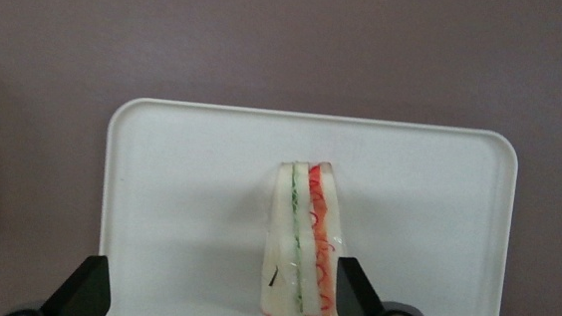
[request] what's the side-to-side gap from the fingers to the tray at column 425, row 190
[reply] Right by 176 mm.
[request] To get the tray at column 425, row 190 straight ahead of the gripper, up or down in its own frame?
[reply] Down.
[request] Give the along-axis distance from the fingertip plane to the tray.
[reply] 200 mm.
